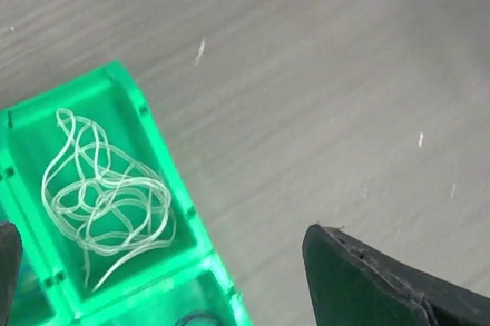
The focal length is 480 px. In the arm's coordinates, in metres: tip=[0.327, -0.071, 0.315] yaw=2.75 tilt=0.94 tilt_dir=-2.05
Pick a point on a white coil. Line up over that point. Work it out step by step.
White coil: at (107, 196)
Going straight down, the gripper lands at: (135, 211)
Error right in the image ≈ -0.024 m
Error up in the image ≈ 0.013 m
Image right, in the arm's axes = (cos(yaw), sin(yaw)) = (cos(2.75), sin(2.75)) = (-0.924, 0.382)
Image up, in the arm's axes = (-sin(yaw), cos(yaw)) = (-0.382, -0.924)
Move = error right * image right + error up * image up = -0.024 * (-0.924, 0.382) + 0.013 * (-0.382, -0.924) = (0.017, -0.021) m
New position = tip + move = (0.327, -0.071) + (0.017, -0.021) = (0.344, -0.092) m
Length of the move = sqrt(0.017^2 + (-0.021)^2) = 0.027 m
Lined up before moving (within 0.02 m)? 0.027 >= 0.02, so no
